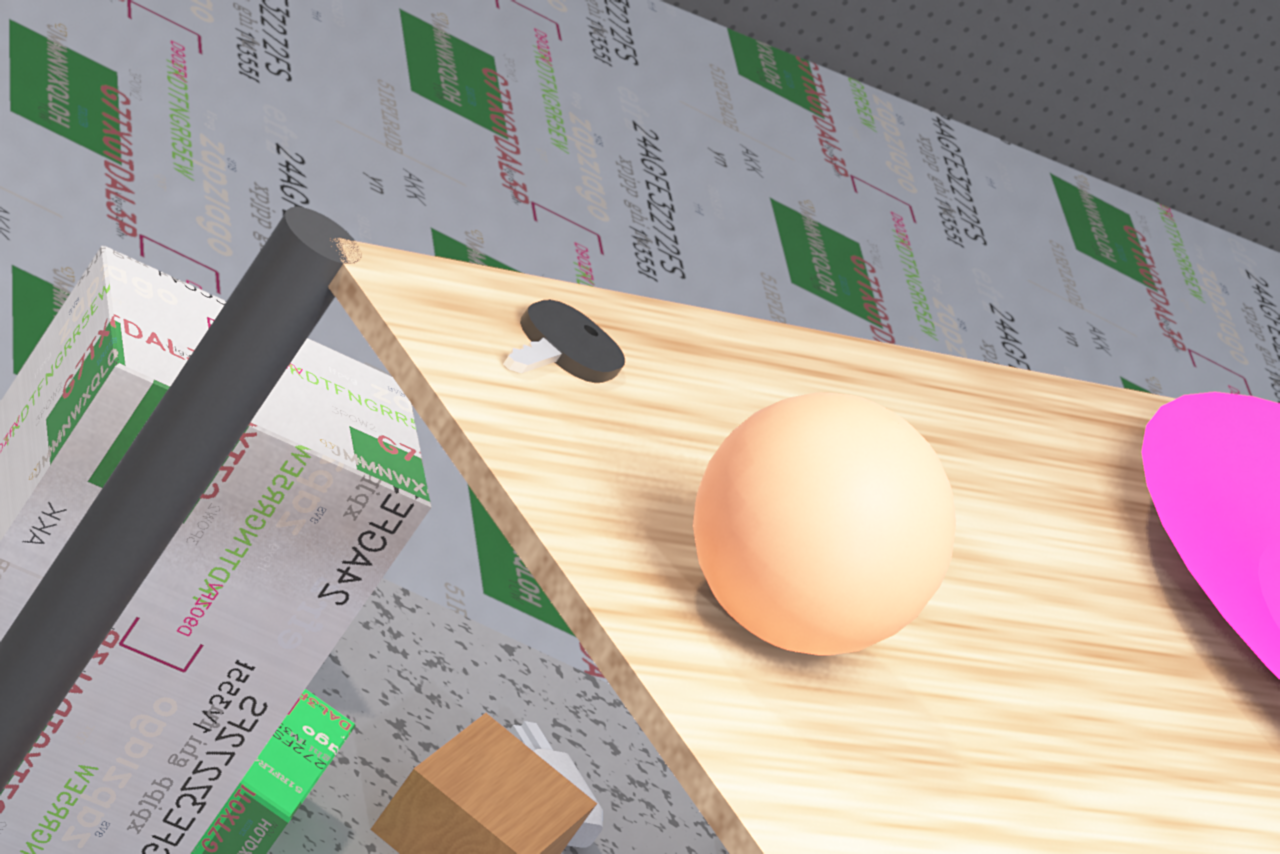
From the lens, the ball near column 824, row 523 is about 115 centimetres away.
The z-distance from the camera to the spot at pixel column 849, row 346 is 135 centimetres.
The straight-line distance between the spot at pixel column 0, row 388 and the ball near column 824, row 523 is 254 centimetres.
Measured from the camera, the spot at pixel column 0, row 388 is 364 centimetres away.
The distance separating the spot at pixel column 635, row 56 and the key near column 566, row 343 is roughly 355 centimetres.
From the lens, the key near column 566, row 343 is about 124 centimetres away.
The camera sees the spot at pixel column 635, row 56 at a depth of 478 centimetres.
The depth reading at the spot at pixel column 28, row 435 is 145 centimetres.
